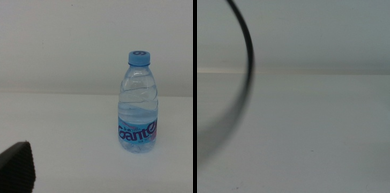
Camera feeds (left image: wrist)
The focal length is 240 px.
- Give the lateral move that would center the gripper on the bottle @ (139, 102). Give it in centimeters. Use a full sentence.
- The lateral move that lines the hand up with the bottle @ (139, 102) is 3.0 cm to the right.
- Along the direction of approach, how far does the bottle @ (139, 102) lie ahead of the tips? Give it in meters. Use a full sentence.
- The forward distance from the fingertips along the gripper's pointing direction to the bottle @ (139, 102) is 0.225 m.
